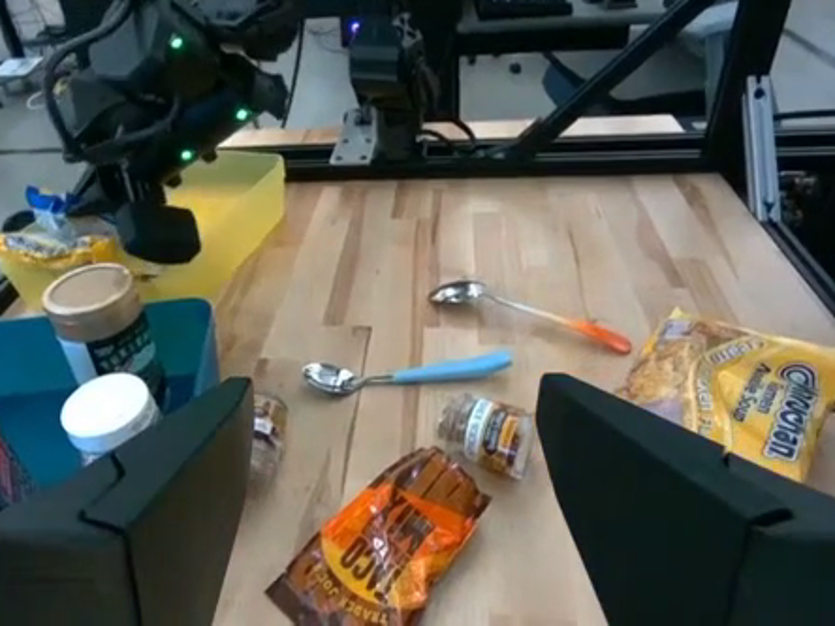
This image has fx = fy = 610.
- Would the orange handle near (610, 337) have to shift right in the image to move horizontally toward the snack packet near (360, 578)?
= no
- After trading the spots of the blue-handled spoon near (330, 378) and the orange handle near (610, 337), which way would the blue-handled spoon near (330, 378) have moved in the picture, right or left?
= right
